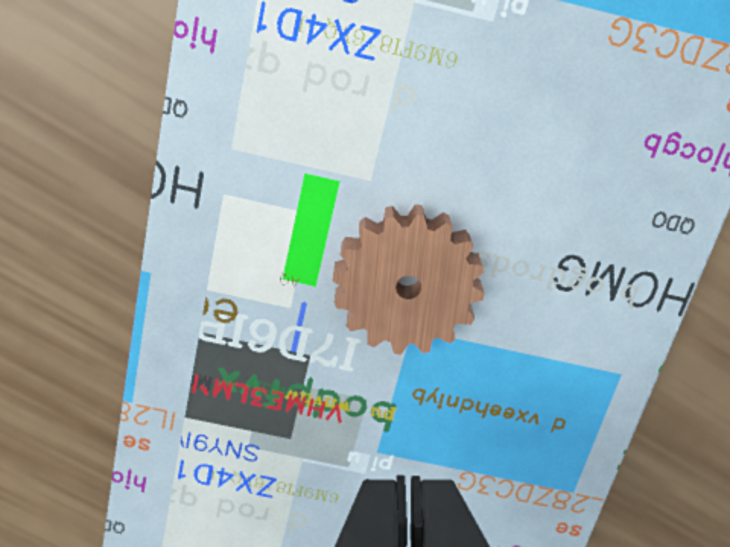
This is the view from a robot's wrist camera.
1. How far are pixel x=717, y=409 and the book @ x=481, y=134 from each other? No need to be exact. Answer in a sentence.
Going straight from pixel x=717, y=409 to the book @ x=481, y=134 covers 4 inches.
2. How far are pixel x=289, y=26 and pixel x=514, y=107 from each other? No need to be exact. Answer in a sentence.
Going straight from pixel x=289, y=26 to pixel x=514, y=107 covers 2 inches.
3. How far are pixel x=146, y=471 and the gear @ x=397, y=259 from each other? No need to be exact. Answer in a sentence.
Going straight from pixel x=146, y=471 to the gear @ x=397, y=259 covers 4 inches.
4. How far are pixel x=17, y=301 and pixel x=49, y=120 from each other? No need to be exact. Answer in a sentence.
Going straight from pixel x=17, y=301 to pixel x=49, y=120 covers 2 inches.
